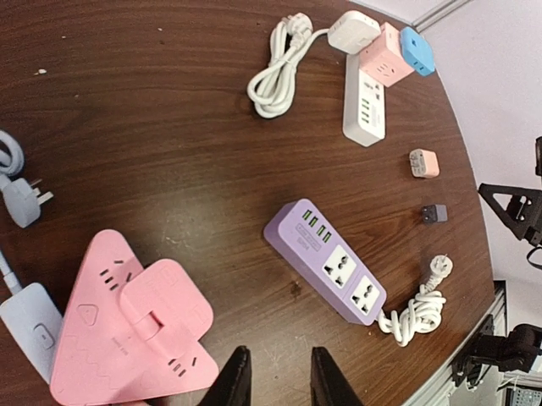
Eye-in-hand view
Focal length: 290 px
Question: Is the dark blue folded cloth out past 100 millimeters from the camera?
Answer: Not in frame.

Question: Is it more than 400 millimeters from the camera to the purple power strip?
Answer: No.

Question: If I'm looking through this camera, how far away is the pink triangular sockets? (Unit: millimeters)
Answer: 178

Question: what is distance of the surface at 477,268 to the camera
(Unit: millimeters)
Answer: 494

